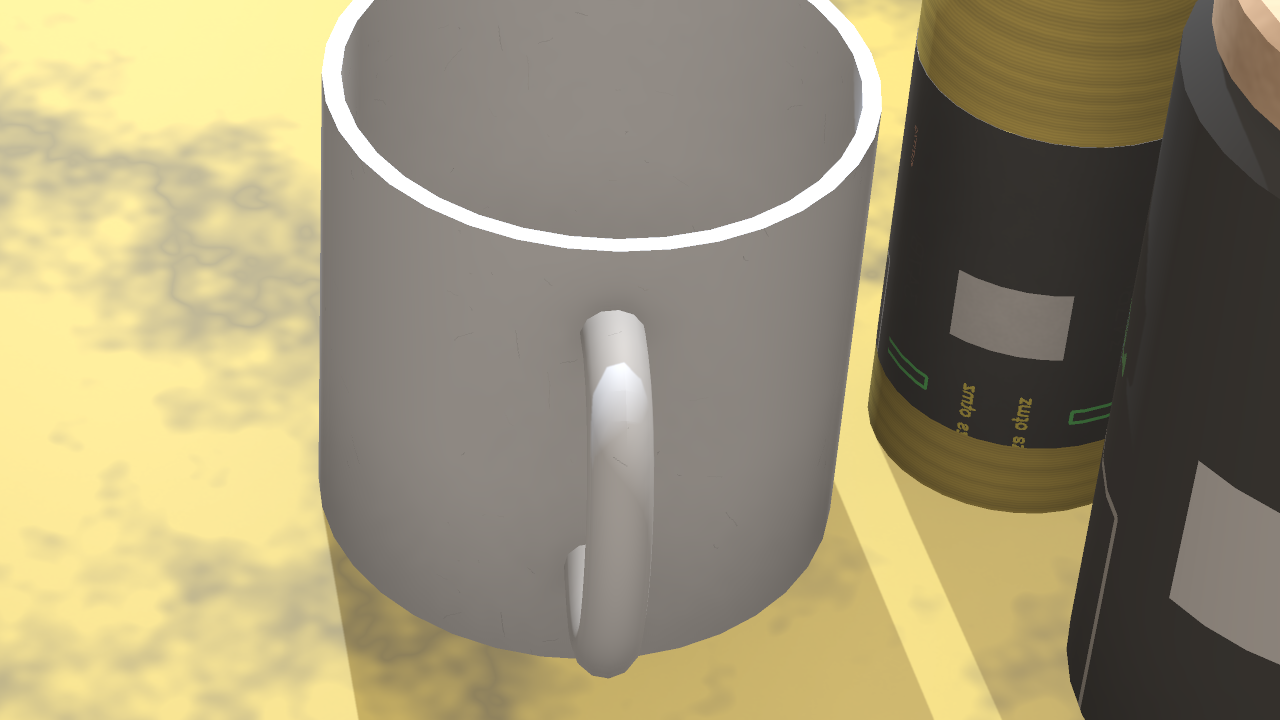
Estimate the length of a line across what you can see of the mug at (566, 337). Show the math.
True size ≈ 8.6 cm
Endpoints: (320, 335), (851, 340)
Size in the image = √((851 − 320)² + (340 − 335)²) = 531 px
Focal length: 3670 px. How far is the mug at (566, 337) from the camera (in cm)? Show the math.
Depth = focal length × true size / size in the image = 3670 × 8.6 / 531 = 59.4 cm
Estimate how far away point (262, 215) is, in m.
0.682
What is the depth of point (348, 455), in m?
0.599
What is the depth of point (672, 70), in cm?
62.4
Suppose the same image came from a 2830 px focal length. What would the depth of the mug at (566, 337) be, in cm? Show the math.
Depth = focal length × true size / size in the image = 2830 × 8.6 / 531 = 45.8 cm
